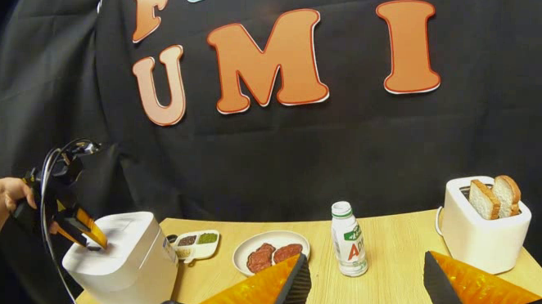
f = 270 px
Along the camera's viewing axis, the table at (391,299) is 14.6 inches out.
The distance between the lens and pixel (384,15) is 22.3 inches.
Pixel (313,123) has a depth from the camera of 28.7 inches.
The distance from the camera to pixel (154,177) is 39.1 inches.
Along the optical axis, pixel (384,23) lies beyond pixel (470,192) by 7.8 inches.
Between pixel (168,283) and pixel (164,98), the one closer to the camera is pixel (168,283).
